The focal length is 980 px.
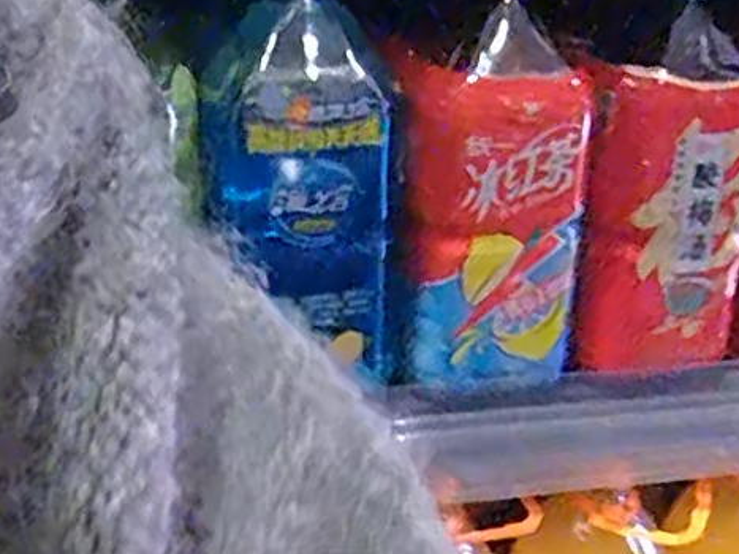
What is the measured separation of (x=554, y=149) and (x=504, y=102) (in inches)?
1.47

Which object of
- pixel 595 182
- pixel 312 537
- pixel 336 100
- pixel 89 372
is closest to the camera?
pixel 89 372

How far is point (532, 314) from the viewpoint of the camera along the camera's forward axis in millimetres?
464

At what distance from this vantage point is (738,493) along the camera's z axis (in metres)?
0.519

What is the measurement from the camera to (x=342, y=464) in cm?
22.9

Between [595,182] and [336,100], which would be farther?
[595,182]

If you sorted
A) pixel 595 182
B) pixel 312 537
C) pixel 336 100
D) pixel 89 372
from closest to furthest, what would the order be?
pixel 89 372 < pixel 312 537 < pixel 336 100 < pixel 595 182

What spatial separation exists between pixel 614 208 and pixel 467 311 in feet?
0.284

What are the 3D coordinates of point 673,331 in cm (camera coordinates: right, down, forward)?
(15.2, 2.7, 48.3)

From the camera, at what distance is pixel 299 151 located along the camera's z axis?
417 mm

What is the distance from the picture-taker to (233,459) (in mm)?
225

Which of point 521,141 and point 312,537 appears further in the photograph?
point 521,141

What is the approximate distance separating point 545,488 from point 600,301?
3.89 inches

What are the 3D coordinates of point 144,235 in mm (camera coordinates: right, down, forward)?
(-46, -9, 200)

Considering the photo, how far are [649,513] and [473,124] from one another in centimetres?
22.6

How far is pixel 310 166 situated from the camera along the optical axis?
1.367ft

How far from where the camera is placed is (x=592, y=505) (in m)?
0.508

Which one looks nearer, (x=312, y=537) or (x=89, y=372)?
(x=89, y=372)

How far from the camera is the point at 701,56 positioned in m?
0.460

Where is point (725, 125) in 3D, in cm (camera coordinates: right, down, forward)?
(16.9, -7.2, 45.4)

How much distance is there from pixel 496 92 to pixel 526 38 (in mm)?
28

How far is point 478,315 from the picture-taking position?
0.456 meters

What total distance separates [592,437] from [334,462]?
11.36 inches
